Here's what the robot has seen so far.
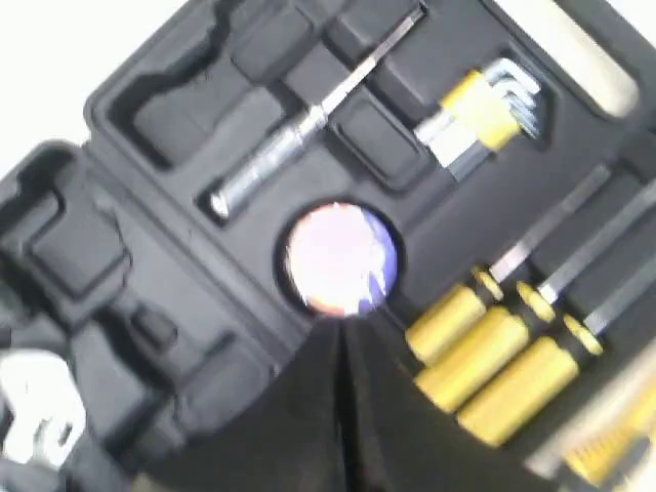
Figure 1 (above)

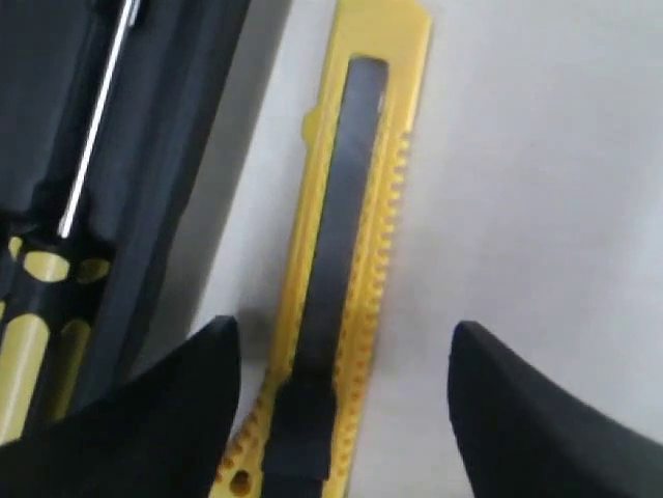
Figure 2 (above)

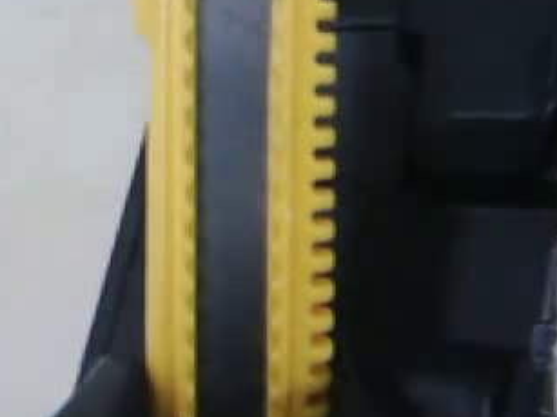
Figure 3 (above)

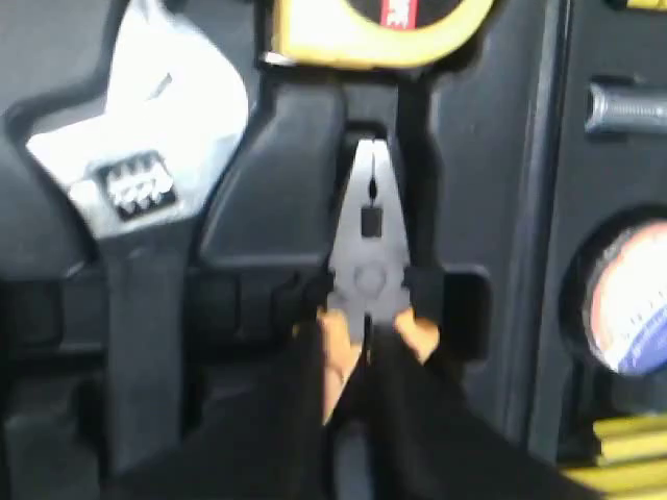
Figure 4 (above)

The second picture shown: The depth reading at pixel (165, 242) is 11 centimeters.
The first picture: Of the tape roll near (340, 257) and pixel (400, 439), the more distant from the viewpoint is the tape roll near (340, 257).
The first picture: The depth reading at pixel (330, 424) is 7 centimeters.
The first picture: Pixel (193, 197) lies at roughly 24 centimeters from the camera.
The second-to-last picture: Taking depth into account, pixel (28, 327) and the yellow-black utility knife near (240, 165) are 11 centimeters apart.
